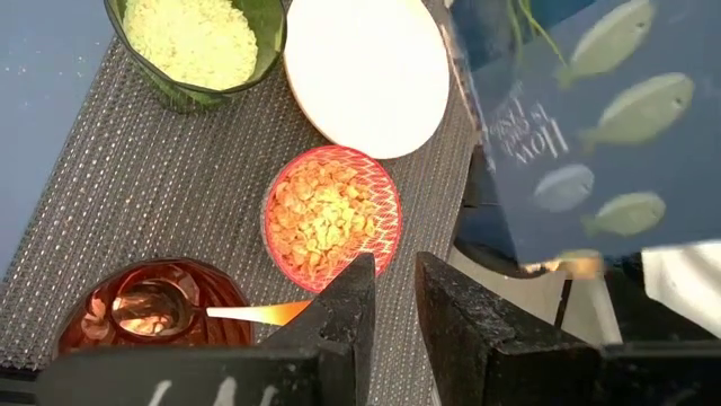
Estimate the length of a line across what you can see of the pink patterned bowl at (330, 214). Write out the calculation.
Actual span: about 11.7 cm
Edge pixels: (264, 237), (398, 194)
Apparent span = sqrt((398 - 264)^2 + (237 - 194)^2) = 141 px
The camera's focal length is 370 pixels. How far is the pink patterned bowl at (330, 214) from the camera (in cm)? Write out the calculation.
Depth = focal length * actual span / apparent span = 370 * 11.7 / 141 = 30.7 cm
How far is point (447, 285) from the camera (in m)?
0.08
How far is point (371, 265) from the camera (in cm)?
9.6
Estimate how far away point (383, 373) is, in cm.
34.7
